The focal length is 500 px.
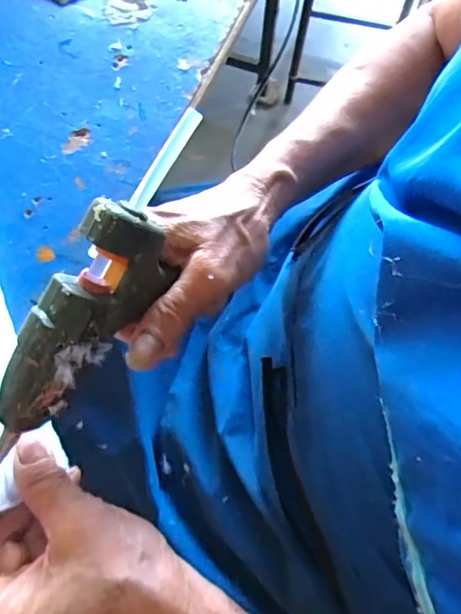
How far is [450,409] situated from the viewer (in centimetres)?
15.6

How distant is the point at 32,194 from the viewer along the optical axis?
32.4cm

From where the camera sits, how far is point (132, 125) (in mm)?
351

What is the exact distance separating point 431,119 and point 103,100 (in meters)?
0.255

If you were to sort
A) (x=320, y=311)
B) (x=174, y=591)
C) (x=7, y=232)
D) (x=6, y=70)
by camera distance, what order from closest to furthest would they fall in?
(x=174, y=591)
(x=320, y=311)
(x=7, y=232)
(x=6, y=70)

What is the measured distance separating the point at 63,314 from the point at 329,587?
20.0cm

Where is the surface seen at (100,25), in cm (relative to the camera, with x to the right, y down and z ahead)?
(-11.0, -23.9, 38.7)

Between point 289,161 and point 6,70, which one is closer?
point 289,161

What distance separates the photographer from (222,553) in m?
0.339

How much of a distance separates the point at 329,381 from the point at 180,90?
0.818 feet

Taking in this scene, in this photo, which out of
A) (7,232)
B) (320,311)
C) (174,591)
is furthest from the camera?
(7,232)

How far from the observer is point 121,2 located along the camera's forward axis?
39.7 cm

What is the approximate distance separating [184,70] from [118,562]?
0.330 m

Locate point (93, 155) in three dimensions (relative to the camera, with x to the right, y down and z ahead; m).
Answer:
(-0.099, -0.110, 0.341)

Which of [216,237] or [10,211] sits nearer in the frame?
[216,237]

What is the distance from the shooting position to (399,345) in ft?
0.580

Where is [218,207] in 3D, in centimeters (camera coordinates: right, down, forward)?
(-0.6, -5.3, 25.3)

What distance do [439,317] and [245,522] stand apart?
21.8cm

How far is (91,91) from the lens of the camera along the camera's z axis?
0.360m

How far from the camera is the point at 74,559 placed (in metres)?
0.212

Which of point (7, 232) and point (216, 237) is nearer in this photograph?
point (216, 237)

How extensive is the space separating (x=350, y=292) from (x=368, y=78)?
0.525 ft

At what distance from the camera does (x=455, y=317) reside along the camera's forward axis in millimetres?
160
